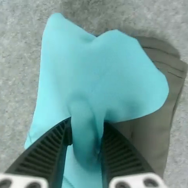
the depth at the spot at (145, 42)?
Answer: 22.1 cm.
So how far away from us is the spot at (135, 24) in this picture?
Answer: 22.9 cm.
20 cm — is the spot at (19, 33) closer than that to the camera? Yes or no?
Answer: No.
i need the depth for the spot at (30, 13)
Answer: 24.9 cm.
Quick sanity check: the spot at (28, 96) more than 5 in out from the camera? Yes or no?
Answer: Yes.
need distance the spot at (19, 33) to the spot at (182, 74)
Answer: 22.5 cm.
